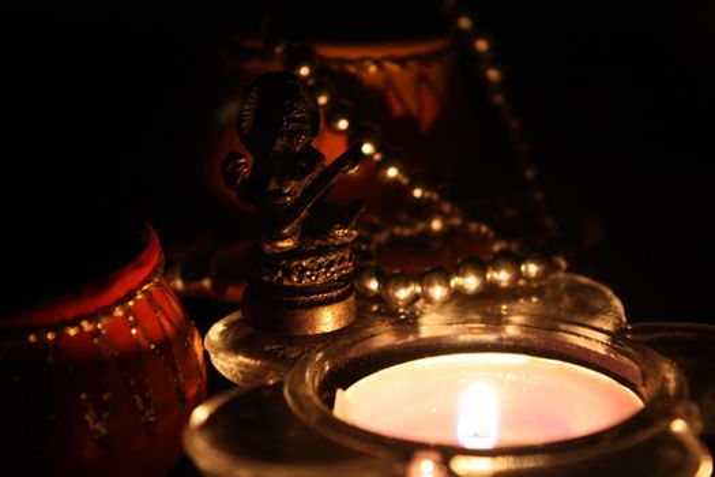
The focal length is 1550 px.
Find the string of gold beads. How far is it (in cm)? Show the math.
Pixel: (455, 278)
Edge pixels: (357, 289), (564, 265)
Apparent size = √((564 − 357)² + (289 − 265)²) = 208 px
Physical size ≈ 3.0 cm
Distance = focal length × physical size / apparent size = 1550 × 3.0 / 208 = 22.4 cm
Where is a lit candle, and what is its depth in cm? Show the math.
Pixel: (486, 399)
Edge pixels: (337, 399), (642, 402)
Apparent size = √((642 − 337)² + (402 − 399)²) = 305 px
Physical size ≈ 3.8 cm
Distance = focal length × physical size / apparent size = 1550 × 3.8 / 305 = 19.3 cm
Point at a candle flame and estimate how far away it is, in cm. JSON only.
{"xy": [478, 417], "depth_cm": 19.0}
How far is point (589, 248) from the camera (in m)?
0.26
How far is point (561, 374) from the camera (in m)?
0.19
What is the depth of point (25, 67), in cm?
26.0
